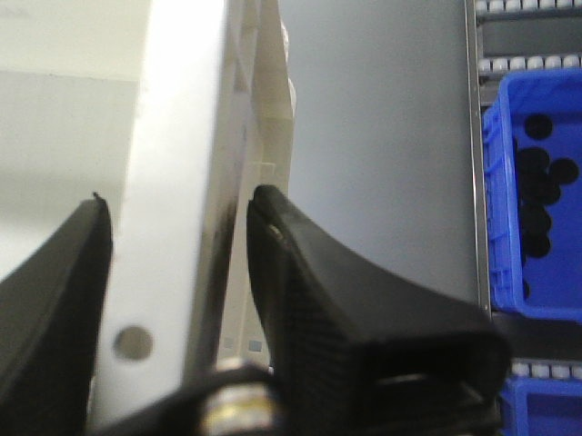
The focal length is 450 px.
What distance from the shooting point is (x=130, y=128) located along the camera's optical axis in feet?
1.119

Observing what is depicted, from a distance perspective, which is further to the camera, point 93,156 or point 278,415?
point 93,156

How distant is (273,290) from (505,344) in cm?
5.3

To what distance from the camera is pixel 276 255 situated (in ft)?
0.324

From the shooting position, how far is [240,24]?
0.121 metres

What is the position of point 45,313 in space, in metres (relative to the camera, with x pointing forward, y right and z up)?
(0.070, -0.038, -0.017)

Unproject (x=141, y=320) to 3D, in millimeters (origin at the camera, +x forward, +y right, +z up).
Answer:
(84, -27, -22)

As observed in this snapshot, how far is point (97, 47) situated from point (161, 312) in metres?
0.258

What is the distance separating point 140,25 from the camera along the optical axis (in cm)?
26.0

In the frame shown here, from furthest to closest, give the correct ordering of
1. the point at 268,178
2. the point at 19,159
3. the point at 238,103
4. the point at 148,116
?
the point at 19,159, the point at 268,178, the point at 238,103, the point at 148,116

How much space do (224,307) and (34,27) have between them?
263mm

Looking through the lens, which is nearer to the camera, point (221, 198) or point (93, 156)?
point (221, 198)

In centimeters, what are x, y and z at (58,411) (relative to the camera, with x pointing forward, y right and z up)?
(7.5, -3.8, -3.5)

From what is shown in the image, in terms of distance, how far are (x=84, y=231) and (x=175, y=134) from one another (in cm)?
2.8

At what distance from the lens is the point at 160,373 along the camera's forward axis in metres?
0.082

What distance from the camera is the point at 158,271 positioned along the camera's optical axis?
87mm

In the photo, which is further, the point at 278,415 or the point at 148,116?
the point at 148,116

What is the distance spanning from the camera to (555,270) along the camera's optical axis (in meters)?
0.868

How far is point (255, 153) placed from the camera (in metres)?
0.210

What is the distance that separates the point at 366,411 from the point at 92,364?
2.27 inches

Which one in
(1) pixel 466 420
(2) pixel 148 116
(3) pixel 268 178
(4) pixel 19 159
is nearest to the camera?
(1) pixel 466 420

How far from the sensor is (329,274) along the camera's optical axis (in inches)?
3.03

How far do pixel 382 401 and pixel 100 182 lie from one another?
318 mm
